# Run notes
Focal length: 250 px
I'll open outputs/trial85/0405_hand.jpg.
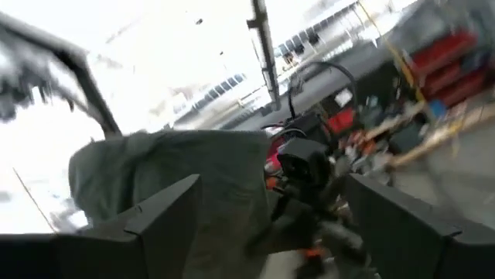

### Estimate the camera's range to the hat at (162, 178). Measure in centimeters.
16.1 centimetres.

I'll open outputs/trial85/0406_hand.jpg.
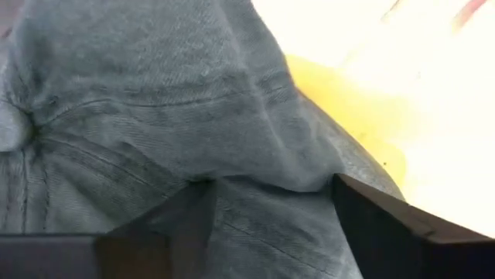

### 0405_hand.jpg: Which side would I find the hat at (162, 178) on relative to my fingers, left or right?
The hat at (162, 178)? left.

